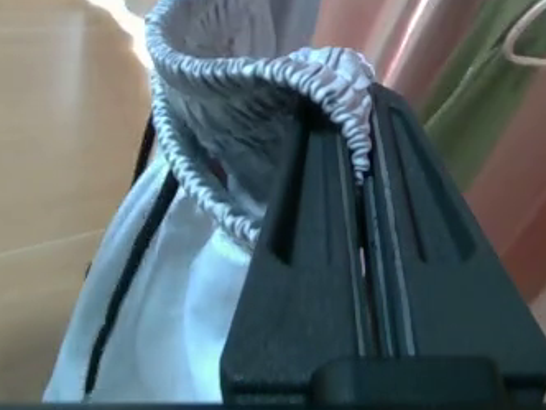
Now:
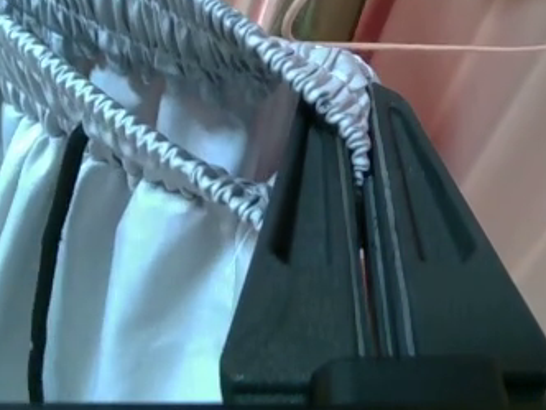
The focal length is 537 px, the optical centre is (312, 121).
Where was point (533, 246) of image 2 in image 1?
out of view
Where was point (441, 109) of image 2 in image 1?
out of view
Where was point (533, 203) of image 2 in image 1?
out of view
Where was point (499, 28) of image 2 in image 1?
out of view
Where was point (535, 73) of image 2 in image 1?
out of view
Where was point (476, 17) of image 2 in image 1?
out of view
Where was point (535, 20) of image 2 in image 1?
out of view
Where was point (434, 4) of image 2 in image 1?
out of view
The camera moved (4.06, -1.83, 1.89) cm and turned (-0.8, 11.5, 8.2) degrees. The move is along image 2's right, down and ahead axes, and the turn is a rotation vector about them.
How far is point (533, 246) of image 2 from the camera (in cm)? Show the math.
Match in image 1: out of view, so can't triangulate
Depth by eye ≈ 63.7 cm
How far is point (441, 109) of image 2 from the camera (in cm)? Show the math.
Match in image 1: out of view, so can't triangulate
Depth by eye ≈ 64.6 cm
